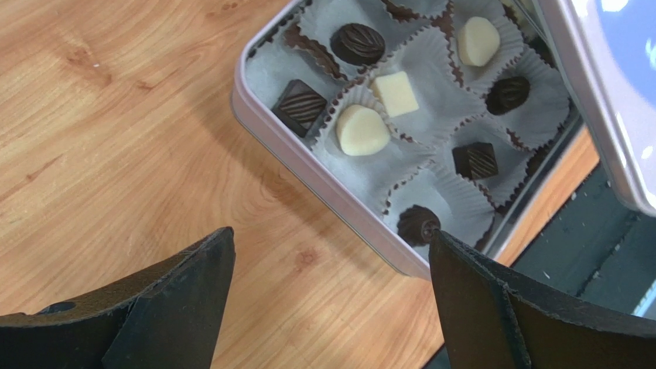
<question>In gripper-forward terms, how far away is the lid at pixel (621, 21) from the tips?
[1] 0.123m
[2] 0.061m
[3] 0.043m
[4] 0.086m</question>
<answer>[2]</answer>
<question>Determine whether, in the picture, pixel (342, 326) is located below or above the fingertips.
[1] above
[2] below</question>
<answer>[2]</answer>
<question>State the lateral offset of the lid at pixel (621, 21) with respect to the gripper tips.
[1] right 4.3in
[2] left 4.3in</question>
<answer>[1]</answer>
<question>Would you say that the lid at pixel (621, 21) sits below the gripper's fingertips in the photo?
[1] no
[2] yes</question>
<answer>[1]</answer>
